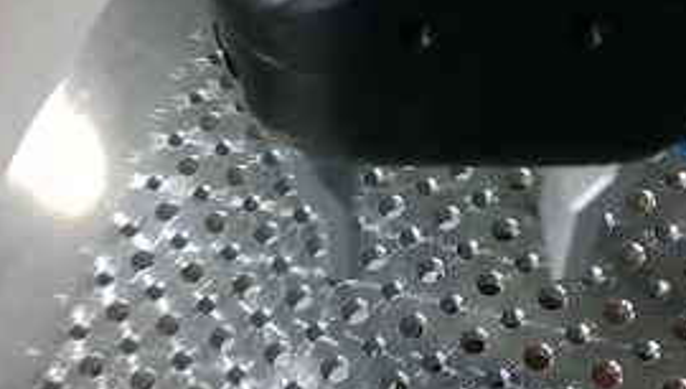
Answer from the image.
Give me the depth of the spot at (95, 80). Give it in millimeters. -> 326 millimeters
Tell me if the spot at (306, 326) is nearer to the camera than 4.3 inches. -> No
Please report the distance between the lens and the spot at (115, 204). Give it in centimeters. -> 29.3 centimeters
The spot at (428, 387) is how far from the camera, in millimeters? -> 235 millimeters
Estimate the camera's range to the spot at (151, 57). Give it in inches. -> 12.9 inches
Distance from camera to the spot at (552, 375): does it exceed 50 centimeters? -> No
